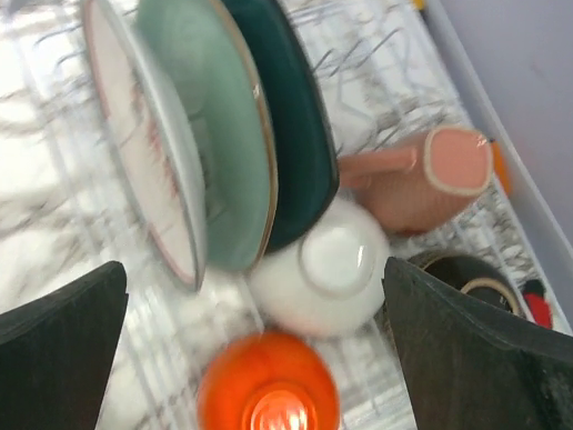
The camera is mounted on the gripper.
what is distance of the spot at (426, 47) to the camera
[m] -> 0.472 m
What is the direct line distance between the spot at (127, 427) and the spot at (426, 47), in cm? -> 46.7 cm
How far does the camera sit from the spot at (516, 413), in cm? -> 7.0 cm
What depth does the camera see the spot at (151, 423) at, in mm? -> 349 mm
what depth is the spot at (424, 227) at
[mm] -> 348 mm
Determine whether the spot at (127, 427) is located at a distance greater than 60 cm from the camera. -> no
